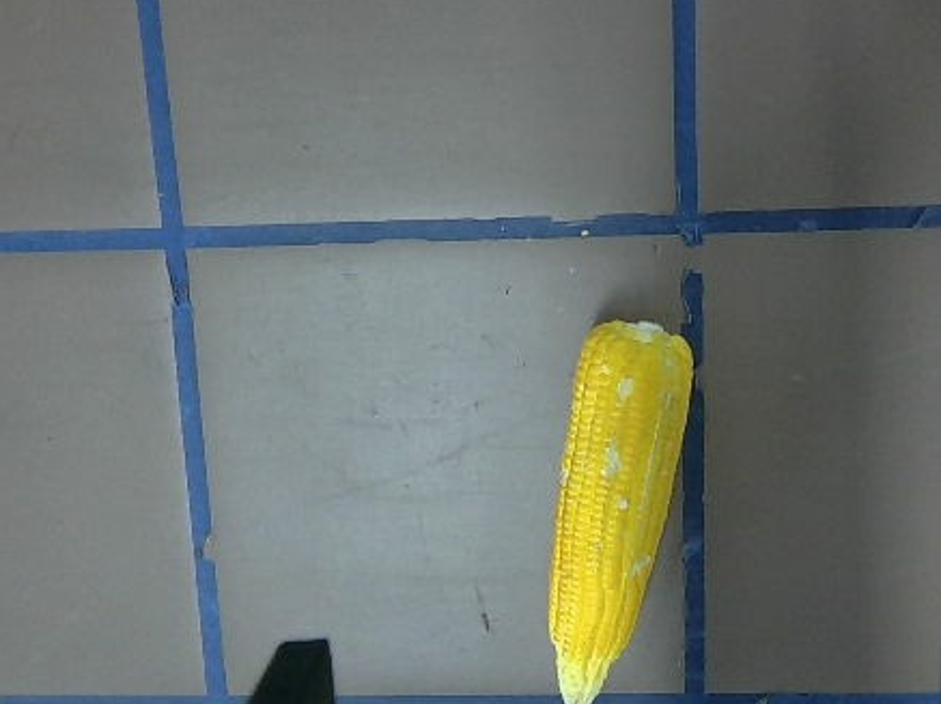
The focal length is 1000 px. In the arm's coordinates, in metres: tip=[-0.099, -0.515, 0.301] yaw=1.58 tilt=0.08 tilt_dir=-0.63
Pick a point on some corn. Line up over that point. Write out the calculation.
Corn: pixel (629, 403)
Spot straight below the gripper: (611, 315)
Error right in the image ≈ 0.008 m
Error up in the image ≈ -0.032 m
Image right, in the arm's axes = (cos(yaw), sin(yaw)) = (cos(1.58), sin(1.58)) = (-0.009, 1.000)
Image up, in the arm's axes = (-sin(yaw), cos(yaw)) = (-1.000, -0.009)
Move = error right × image right + error up × image up = 0.008 × (-0.009, 1.000) + (-0.032) × (-1.000, -0.009) = (0.032, 0.008) m
Target = tip + move = (-0.099, -0.515) + (0.032, 0.008) = (-0.067, -0.507) m
Length of the move = √(0.032² + 0.008²) = 0.033 m
Lined up before the move (within 0.02 m)? 0.033 ≥ 0.02, so no
